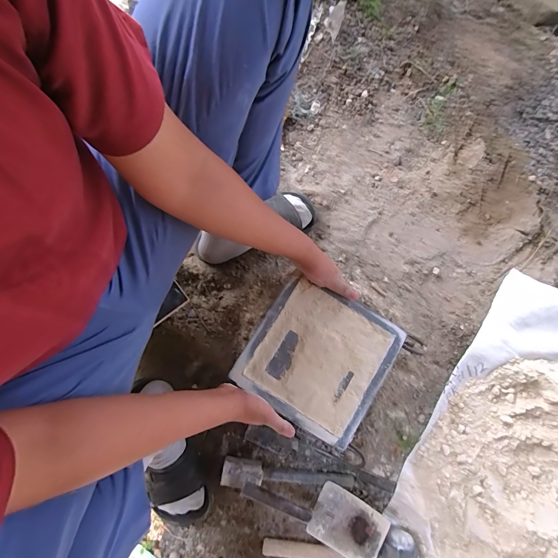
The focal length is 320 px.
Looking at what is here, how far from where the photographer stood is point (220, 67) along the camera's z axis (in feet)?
1.11

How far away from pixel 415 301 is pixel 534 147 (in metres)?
0.51

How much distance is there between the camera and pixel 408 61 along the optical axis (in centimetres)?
80.7

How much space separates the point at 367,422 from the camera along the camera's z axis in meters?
0.68

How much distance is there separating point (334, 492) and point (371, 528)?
0.09m

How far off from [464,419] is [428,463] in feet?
0.40

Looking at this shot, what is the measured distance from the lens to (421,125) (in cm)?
81.0

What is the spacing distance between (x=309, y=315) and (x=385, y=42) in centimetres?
73.3

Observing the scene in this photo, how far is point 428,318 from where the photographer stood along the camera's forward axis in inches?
28.60

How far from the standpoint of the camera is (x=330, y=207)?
77.0 centimetres

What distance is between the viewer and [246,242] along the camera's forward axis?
0.48m

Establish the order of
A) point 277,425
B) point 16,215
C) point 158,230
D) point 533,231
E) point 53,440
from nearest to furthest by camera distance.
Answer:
point 16,215 → point 53,440 → point 158,230 → point 277,425 → point 533,231

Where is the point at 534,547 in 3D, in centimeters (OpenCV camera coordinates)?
(49.8, 52.3, 62.0)

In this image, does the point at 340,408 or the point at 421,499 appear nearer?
the point at 340,408

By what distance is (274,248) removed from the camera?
0.51 m

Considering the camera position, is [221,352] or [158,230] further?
[221,352]

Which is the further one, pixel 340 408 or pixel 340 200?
pixel 340 200

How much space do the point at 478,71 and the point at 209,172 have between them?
0.84 meters

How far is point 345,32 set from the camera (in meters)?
0.81

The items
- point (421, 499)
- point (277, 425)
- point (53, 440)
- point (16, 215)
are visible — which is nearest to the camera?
point (16, 215)

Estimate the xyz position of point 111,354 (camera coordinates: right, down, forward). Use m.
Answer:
(-0.215, 0.098, 0.409)

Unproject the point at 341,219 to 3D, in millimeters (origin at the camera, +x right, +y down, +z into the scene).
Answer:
(151, -143, 766)

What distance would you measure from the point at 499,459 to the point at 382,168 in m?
0.69
